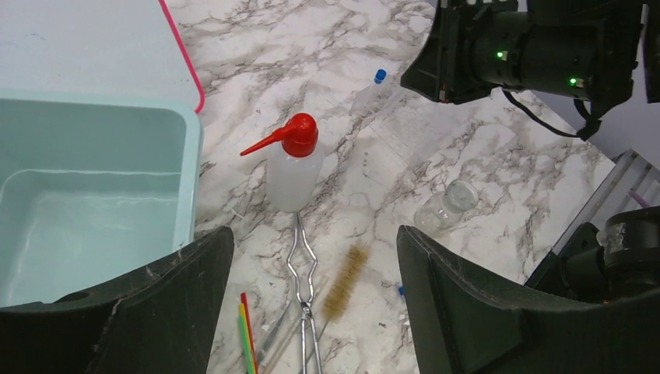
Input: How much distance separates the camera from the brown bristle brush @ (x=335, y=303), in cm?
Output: Roughly 37.8 cm
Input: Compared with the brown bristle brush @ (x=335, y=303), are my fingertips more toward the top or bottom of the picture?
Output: Top
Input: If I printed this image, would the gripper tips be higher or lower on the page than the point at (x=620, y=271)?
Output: Higher
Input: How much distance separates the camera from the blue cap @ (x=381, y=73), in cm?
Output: Roughly 44.4 cm
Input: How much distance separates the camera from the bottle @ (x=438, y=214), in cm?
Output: Roughly 39.9 cm
